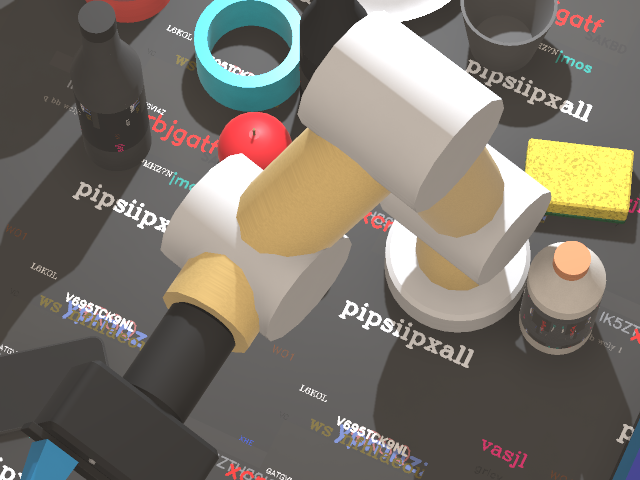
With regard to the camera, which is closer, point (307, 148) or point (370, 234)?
point (307, 148)

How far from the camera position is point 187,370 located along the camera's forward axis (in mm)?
1676

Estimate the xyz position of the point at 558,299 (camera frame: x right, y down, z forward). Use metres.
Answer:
(0.195, 0.049, 1.940)

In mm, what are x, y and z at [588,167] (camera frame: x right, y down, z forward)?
(235, -63, 2074)

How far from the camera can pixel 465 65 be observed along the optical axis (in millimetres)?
2144

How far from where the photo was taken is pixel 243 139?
6.719ft

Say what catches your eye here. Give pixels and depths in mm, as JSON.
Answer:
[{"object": "bottle", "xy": [562, 297], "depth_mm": 1938}, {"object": "sponge", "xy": [582, 179], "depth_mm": 2069}]

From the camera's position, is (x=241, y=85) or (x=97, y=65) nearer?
(x=97, y=65)

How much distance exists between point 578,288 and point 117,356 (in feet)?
1.32

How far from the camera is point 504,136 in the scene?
83.31 inches

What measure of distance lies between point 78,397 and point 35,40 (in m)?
0.59

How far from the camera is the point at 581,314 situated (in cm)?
195.3

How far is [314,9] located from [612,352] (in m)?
0.39

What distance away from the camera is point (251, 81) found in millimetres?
2083

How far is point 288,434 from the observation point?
2.01 metres

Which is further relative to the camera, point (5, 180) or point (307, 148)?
point (5, 180)

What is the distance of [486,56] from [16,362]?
495 millimetres

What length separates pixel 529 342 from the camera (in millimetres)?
2037
